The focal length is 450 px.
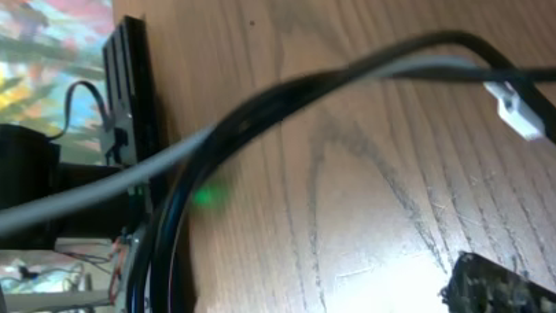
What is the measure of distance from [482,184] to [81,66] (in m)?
1.049

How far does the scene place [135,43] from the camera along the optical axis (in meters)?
0.446

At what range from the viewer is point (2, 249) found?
283 mm

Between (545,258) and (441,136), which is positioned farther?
(441,136)

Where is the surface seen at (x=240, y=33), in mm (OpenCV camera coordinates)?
(-29, -94, 338)

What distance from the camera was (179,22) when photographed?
40.8 cm

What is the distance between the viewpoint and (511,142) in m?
0.199

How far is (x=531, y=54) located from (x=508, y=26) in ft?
0.054

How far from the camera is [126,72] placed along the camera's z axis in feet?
1.409

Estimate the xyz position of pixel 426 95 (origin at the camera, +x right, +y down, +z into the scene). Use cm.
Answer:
(7.1, -3.0, 22.8)

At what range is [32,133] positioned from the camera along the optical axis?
1.004 ft

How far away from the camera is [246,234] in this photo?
1.011ft

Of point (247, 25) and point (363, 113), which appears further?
point (247, 25)

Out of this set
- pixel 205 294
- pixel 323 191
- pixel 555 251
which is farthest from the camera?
pixel 205 294

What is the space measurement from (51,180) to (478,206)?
0.280m

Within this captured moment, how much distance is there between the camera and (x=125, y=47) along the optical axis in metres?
0.444

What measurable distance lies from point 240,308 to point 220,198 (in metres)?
0.079
